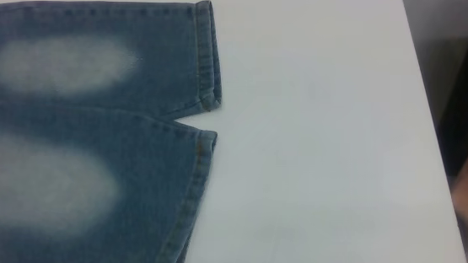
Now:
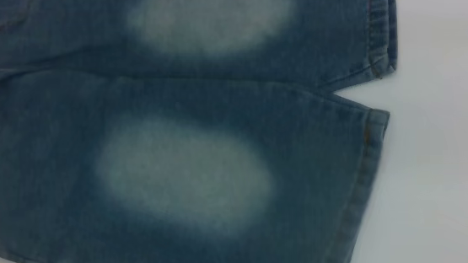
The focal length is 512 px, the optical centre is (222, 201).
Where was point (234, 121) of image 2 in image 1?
[83, 140]
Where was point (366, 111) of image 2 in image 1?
[198, 131]
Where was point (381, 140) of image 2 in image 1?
[211, 150]
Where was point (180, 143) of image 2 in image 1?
[28, 159]
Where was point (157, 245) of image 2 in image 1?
out of view
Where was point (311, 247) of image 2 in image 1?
[153, 236]
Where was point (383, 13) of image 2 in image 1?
[209, 67]
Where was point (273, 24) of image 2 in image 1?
[120, 73]
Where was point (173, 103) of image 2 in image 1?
[24, 126]
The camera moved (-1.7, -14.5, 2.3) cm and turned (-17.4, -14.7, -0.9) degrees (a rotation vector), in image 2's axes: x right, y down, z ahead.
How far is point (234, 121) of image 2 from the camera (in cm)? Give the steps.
Match in image 1: (83, 140)
Lens distortion: small
With the camera's turn undone = (83, 140) rotated by (17.4, 14.7, 0.9) degrees = (215, -26)
Parallax in y = -26 - 121 = -147 px
Pixels from centre = -26 - 201 = -227 px
Depth = (focal length · move down - pixels from centre · move ahead) / parallax = (512 · (-14.5) - (-227) · 2.3) / (-147) = (-7424 - (-522.1)) / (-147) = -6901.9 / (-147) = 47.0 cm
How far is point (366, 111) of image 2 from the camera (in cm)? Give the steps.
Match in image 1: (198, 131)
Lens distortion: small
With the camera's turn undone = (198, 131) rotated by (17.4, 14.7, 0.9) degrees = (339, -44)
Parallax in y = -44 - 111 = -155 px
Pixels from centre = -44 - 201 = -245 px
Depth = (focal length · move down - pixels from centre · move ahead) / parallax = (512 · (-14.5) - (-245) · 2.3) / (-155) = (-7424 - (-563.5)) / (-155) = -6860.5 / (-155) = 44.3 cm
